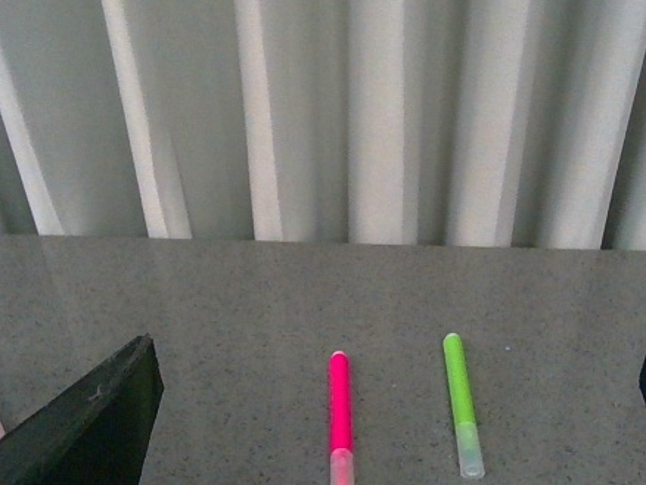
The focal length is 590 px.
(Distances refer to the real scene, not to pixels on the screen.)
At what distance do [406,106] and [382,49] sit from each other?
6.1cm

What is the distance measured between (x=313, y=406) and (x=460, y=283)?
21.5 cm

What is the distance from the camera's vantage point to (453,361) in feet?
1.535

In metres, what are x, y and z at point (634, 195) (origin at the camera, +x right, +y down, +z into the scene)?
(0.336, -0.051, 0.618)

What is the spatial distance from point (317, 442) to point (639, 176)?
0.440 meters

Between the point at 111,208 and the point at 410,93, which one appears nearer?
the point at 410,93

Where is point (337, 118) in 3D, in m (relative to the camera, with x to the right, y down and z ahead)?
(0.015, -0.131, 0.620)

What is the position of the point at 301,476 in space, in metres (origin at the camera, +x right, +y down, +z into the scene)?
(-0.014, 0.156, 0.395)

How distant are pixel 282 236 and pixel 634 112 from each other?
0.392 meters

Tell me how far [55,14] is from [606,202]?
59.5cm

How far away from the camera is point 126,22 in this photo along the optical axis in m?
0.531

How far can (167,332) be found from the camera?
53.3cm

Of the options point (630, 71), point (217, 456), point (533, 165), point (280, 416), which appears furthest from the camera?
point (533, 165)

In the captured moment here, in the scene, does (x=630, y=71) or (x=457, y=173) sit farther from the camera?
(x=457, y=173)

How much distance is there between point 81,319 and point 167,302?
7.8 centimetres

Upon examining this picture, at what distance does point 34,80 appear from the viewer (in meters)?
0.593

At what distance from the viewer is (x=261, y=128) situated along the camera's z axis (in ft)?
1.935

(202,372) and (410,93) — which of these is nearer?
(202,372)

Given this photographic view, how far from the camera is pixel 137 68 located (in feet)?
1.830

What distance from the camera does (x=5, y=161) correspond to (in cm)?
69.6

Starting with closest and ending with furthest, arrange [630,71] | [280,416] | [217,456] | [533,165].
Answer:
[217,456], [280,416], [630,71], [533,165]

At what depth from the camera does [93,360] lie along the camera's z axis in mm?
505

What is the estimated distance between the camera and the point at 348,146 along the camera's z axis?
0.630 meters
